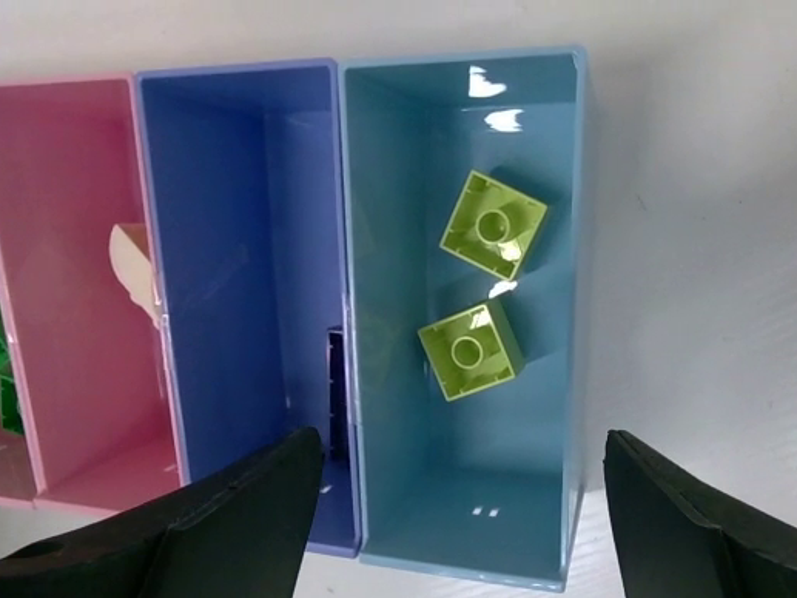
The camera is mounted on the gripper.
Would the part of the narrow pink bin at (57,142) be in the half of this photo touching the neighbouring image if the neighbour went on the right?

No

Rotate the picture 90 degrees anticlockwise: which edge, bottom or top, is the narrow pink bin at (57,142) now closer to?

Bottom

